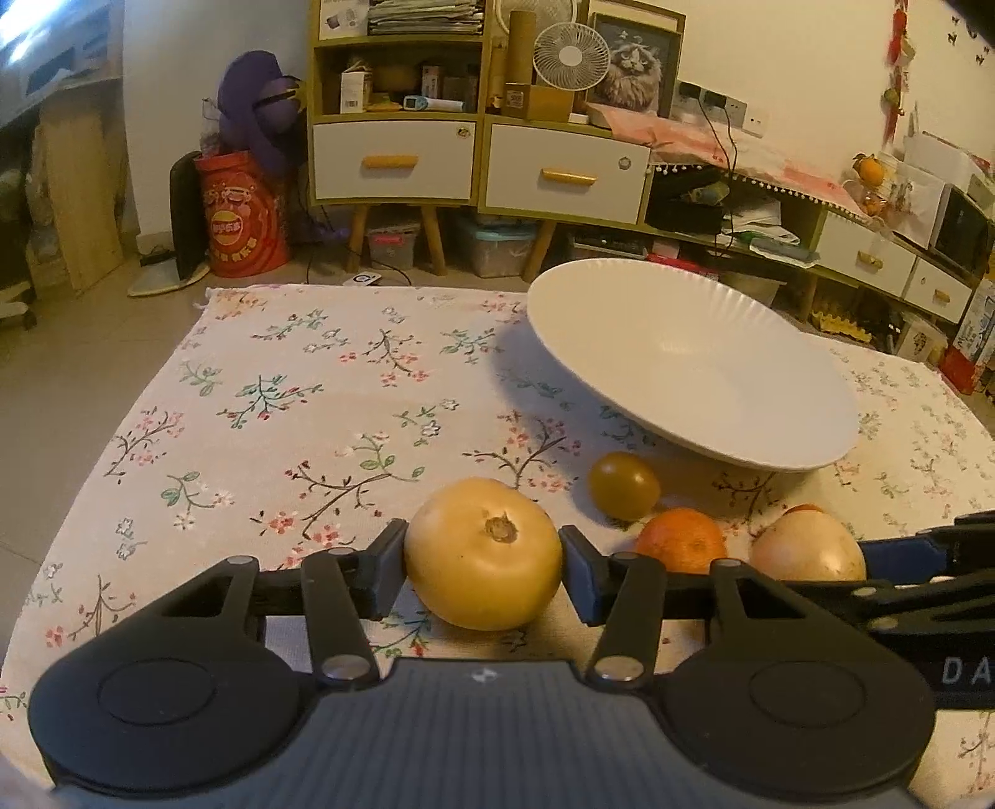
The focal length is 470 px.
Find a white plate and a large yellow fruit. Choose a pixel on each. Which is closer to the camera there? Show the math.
White plate: pixel (713, 372), depth ≈ 27.9 cm
Large yellow fruit: pixel (482, 551), depth ≈ 12.5 cm
Depths: 12.5 < 27.9
Closer: large yellow fruit
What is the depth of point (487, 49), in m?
0.722
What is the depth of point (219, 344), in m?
0.263
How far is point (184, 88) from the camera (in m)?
0.881
